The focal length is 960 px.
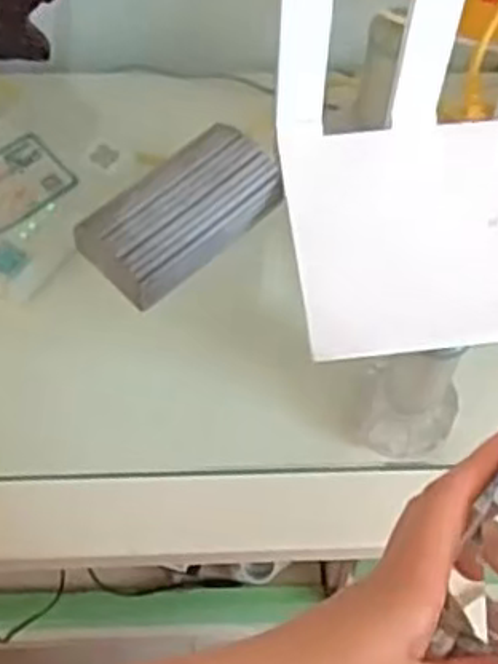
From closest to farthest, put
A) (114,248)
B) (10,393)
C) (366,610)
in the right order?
1. (366,610)
2. (114,248)
3. (10,393)

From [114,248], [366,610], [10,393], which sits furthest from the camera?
[10,393]

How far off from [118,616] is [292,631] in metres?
0.43

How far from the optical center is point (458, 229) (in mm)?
543

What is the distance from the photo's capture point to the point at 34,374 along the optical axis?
2.197 ft

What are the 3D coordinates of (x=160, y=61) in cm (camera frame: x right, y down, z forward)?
(-6.7, -20.4, 75.6)

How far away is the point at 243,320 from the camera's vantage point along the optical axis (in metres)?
0.67

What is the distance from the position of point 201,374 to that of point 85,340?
8.5cm

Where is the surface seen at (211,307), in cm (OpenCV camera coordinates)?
(-2.6, -1.6, 67.6)

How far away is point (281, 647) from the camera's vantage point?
33.3cm

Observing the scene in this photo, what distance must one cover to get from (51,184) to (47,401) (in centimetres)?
15.1

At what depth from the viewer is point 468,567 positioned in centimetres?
36.9

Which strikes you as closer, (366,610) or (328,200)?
(366,610)

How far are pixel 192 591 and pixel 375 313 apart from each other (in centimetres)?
33.0

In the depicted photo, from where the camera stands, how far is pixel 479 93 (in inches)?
22.90

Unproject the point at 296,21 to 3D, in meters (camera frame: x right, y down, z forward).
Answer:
(0.024, -0.154, 0.499)

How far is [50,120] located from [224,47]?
0.494 ft

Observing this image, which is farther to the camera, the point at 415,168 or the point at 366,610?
the point at 415,168

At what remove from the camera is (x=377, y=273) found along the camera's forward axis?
1.741ft

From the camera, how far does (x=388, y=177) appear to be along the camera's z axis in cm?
55.1

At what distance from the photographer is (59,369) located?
26.57 inches

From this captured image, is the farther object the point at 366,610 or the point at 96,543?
the point at 96,543
